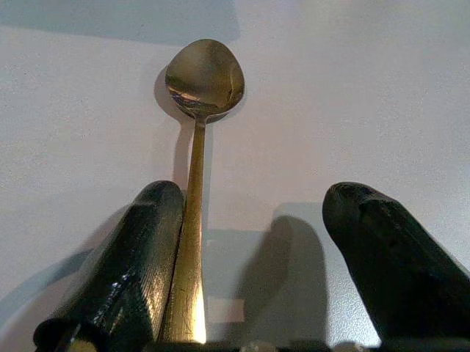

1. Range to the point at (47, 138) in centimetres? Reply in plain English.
The point at (47, 138) has a depth from the camera of 12.0 centimeters.
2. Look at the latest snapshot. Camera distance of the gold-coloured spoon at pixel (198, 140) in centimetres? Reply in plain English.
The range from the camera to the gold-coloured spoon at pixel (198, 140) is 12.4 centimeters.
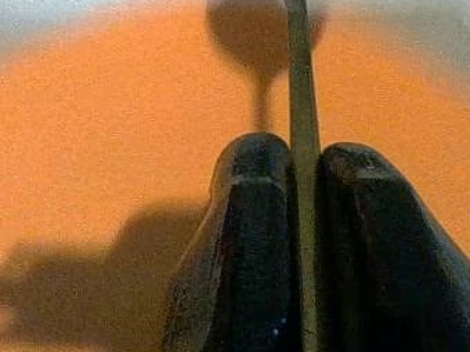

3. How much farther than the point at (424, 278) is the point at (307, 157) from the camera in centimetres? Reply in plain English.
Relative to the point at (424, 278), the point at (307, 157) is further back by 3.7 centimeters.
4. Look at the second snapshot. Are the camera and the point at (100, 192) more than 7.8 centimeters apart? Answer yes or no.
yes
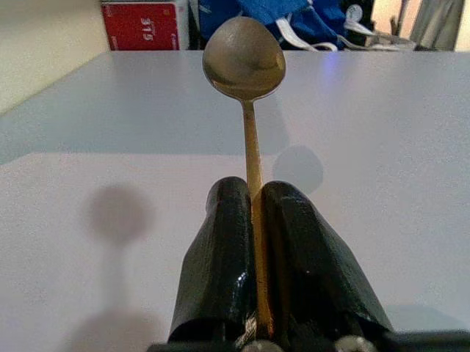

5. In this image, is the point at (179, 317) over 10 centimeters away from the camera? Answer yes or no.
no
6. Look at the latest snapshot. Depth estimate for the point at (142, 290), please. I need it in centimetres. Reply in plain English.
The distance between the camera and the point at (142, 290) comes out to 15.3 centimeters.
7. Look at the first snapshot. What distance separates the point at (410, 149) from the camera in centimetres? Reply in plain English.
The image puts the point at (410, 149) at a depth of 14.9 centimeters.
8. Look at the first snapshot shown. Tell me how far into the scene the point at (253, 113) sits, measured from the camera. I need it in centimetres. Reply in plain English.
In camera coordinates, the point at (253, 113) has a depth of 14.6 centimeters.
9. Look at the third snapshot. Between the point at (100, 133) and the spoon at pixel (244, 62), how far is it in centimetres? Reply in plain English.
The point at (100, 133) lies at a distance from the spoon at pixel (244, 62) of about 22.2 centimeters.
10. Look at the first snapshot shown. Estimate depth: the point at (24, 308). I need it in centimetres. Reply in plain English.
The depth at the point at (24, 308) is 8.7 centimeters.
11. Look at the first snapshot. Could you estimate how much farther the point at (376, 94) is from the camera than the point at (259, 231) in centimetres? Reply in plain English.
Relative to the camera, the point at (376, 94) is deeper than the point at (259, 231) by 5.6 centimeters.
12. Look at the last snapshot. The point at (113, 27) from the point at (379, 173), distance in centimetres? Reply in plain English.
The actual distance between the point at (113, 27) and the point at (379, 173) is close to 61.7 centimeters.
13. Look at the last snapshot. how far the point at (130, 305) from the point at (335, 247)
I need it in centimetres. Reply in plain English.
Straight-line distance, the point at (130, 305) to the point at (335, 247): 12.0 centimeters.
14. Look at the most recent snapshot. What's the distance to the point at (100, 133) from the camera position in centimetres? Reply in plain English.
The point at (100, 133) appears at a camera distance of 31.0 centimeters.
